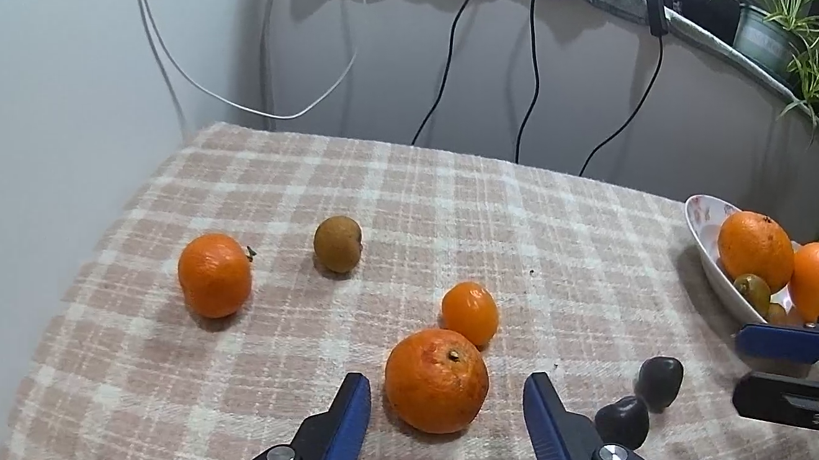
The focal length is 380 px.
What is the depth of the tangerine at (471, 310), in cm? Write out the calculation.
Physical span: about 2.7 cm
Endpoints: (445, 294), (497, 327)
Apparent span = sqrt((497 - 445)^2 + (327 - 294)^2) = 62 px
Depth = focal length * physical span / apparent span = 380 * 2.7 / 62 = 16.5 cm
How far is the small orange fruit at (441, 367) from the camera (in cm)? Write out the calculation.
Physical span: about 3.7 cm
Endpoints: (412, 426), (459, 333)
Apparent span = sqrt((459 - 412)^2 + (426 - 333)^2) = 104 px
Depth = focal length * physical span / apparent span = 380 * 3.7 / 104 = 13.5 cm
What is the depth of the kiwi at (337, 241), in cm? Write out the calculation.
Physical span: about 2.7 cm
Endpoints: (337, 216), (337, 273)
Apparent span = 273 - 216 = 57 px
Depth = focal length * physical span / apparent span = 380 * 2.7 / 57 = 18.0 cm
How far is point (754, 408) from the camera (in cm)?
10.5
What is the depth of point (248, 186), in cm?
21.5
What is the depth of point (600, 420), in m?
0.141
